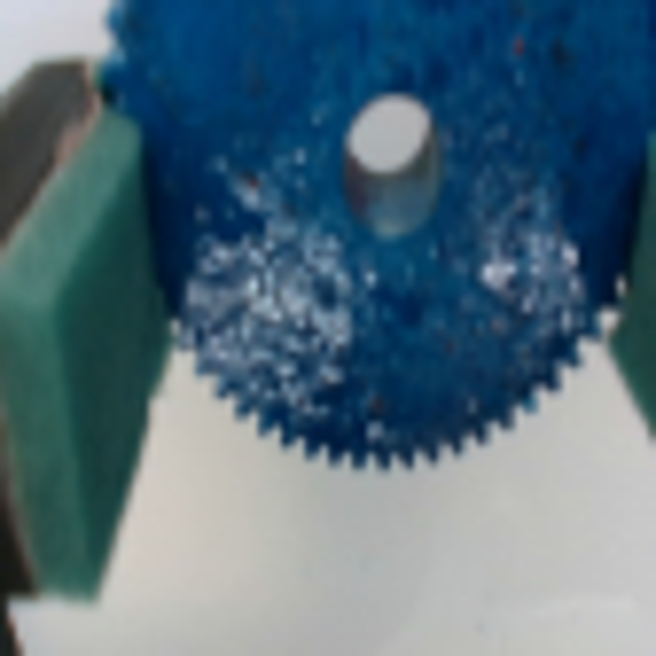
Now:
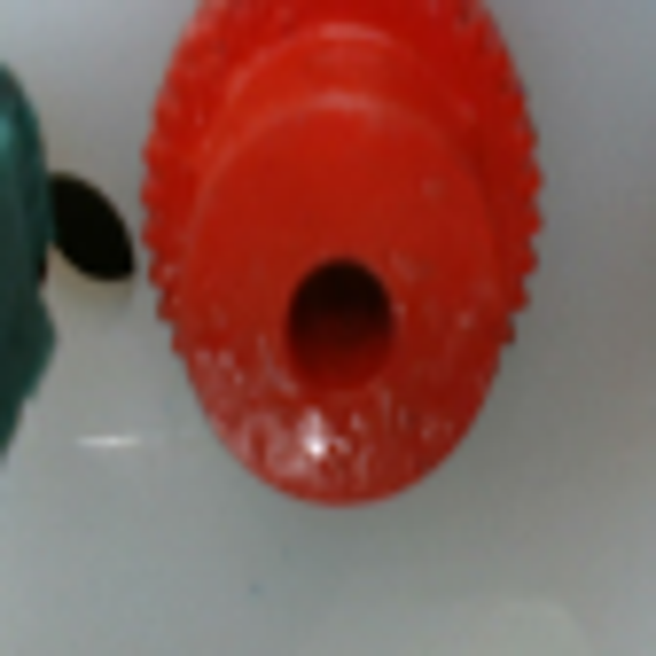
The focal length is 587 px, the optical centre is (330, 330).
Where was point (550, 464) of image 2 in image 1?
out of view
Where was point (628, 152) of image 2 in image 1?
out of view
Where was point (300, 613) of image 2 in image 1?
out of view
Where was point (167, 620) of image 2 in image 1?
out of view
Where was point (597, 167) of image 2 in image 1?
out of view
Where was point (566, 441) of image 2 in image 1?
out of view
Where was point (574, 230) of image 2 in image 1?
out of view
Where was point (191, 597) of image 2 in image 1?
out of view
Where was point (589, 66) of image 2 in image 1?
out of view
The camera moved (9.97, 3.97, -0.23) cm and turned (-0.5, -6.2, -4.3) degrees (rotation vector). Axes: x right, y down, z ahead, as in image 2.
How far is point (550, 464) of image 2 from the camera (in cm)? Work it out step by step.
Match in image 1: out of view, so can't triangulate
Depth ~ 26.6 cm
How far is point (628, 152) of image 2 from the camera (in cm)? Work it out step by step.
Match in image 1: out of view, so can't triangulate
Depth ~ 22.3 cm
